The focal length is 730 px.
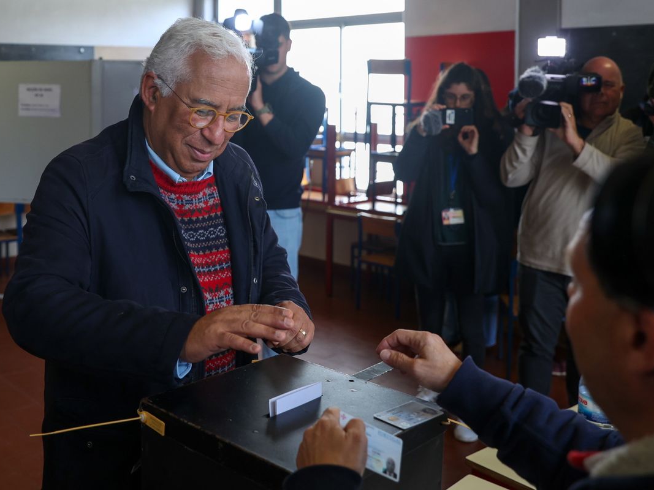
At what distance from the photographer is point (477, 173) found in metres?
3.41

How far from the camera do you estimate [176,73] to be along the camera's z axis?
158cm

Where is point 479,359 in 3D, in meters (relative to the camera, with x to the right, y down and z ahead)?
(0.75, 0.56, 3.57)

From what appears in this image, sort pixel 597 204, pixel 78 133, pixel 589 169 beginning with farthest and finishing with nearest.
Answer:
pixel 78 133
pixel 589 169
pixel 597 204

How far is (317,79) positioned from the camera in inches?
279

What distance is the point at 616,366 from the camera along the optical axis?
0.59m

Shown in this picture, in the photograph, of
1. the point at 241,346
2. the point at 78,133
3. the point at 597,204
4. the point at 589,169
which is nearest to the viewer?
the point at 597,204

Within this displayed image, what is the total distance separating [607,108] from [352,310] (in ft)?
9.27

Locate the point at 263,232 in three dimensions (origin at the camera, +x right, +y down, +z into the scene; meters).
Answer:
(-0.15, -0.03, 1.75)

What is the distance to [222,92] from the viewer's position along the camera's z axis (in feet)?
5.26

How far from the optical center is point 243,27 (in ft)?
11.6

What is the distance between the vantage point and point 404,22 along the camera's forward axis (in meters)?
5.81

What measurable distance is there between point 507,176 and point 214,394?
2357 millimetres

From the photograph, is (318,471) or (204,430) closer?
(318,471)

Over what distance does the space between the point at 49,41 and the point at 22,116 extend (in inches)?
86.5

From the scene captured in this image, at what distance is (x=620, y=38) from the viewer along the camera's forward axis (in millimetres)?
4268

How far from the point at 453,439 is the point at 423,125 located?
1.47m

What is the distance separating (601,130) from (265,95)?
1.60m

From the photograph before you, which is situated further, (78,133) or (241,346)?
(78,133)

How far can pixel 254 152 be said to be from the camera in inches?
139

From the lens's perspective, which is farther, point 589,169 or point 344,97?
point 344,97

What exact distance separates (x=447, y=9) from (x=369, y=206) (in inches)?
62.4

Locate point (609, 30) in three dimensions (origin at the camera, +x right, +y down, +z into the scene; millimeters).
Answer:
(1676, -1274, 4308)
